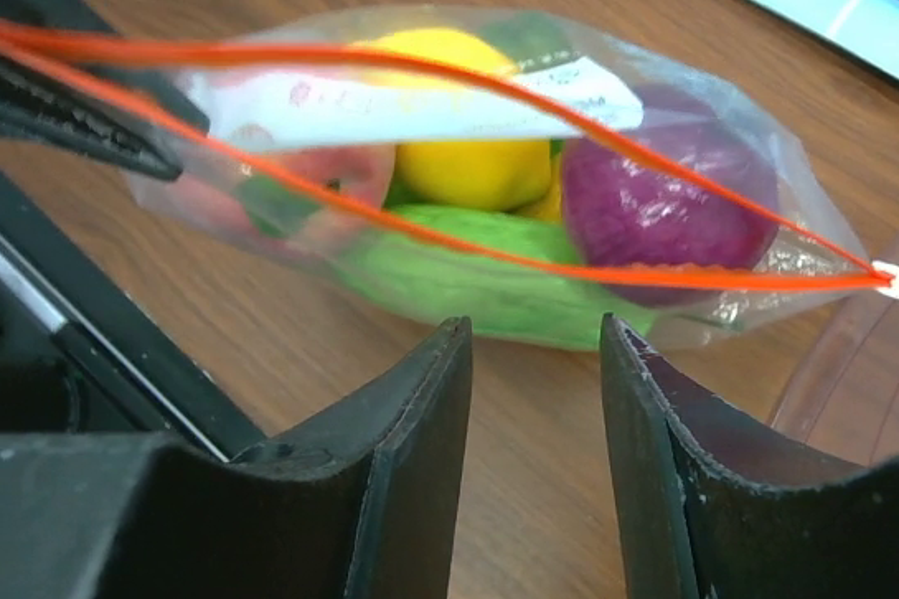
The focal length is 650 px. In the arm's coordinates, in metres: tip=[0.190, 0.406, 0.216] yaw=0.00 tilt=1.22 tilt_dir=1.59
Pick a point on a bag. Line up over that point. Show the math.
Bag: at (517, 170)
Where the gripper would land: (561, 417)
Error right in the picture ≈ -0.009 m
Error up in the picture ≈ 0.067 m
Picture right, in the arm's axes = (cos(yaw), sin(yaw)) = (cos(0.00), sin(0.00)) = (1.000, 0.000)
Picture up, in the arm's axes = (-sin(yaw), cos(yaw)) = (0.000, 1.000)
Move = error right × picture right + error up × picture up = -0.009 × (1.000, 0.000) + 0.067 × (0.000, 1.000) = (-0.009, 0.067) m
New position = tip + move = (0.190, 0.406) + (-0.009, 0.067) = (0.181, 0.473) m
Distance to move = √((-0.009)² + 0.067²) = 0.068 m
Lined up before moving (within 0.02 m)? 0.068 ≥ 0.02, so no
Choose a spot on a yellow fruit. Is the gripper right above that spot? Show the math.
Yellow fruit: at (546, 210)
Where the gripper would land: (561, 417)
Error right in the picture ≈ 0.000 m
Error up in the picture ≈ 0.061 m
Picture right, in the arm's axes = (cos(yaw), sin(yaw)) = (cos(0.00), sin(0.00)) = (1.000, 0.000)
Picture up, in the arm's axes = (-sin(yaw), cos(yaw)) = (0.000, 1.000)
Move = error right × picture right + error up × picture up = 0.000 × (1.000, 0.000) + 0.061 × (0.000, 1.000) = (0.000, 0.061) m
New position = tip + move = (0.190, 0.406) + (0.000, 0.061) = (0.190, 0.467) m
Distance to move = √(0.000² + 0.061²) = 0.061 m
Lined up (within 0.02 m)? 0.061 ≥ 0.02, so no
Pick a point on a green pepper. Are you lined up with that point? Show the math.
Green pepper: at (421, 281)
Where the gripper would land: (561, 417)
Error right in the picture ≈ -0.041 m
Error up in the picture ≈ 0.031 m
Picture right, in the arm's axes = (cos(yaw), sin(yaw)) = (cos(0.00), sin(0.00)) = (1.000, 0.000)
Picture up, in the arm's axes = (-sin(yaw), cos(yaw)) = (0.000, 1.000)
Move = error right × picture right + error up × picture up = -0.041 × (1.000, 0.000) + 0.031 × (0.000, 1.000) = (-0.041, 0.031) m
New position = tip + move = (0.190, 0.406) + (-0.041, 0.031) = (0.149, 0.437) m
Distance to move = √((-0.041)² + 0.031²) = 0.051 m
Lined up (within 0.02 m)? 0.051 ≥ 0.02, so no
